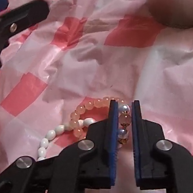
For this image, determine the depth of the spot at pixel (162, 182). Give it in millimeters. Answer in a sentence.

Looking through the camera, the spot at pixel (162, 182) is about 72 mm away.

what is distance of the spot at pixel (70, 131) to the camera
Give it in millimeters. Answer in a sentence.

The estimated depth of the spot at pixel (70, 131) from the camera is 173 mm.

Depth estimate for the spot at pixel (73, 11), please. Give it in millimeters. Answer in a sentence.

From the viewpoint of this photo, the spot at pixel (73, 11) is 272 mm away.

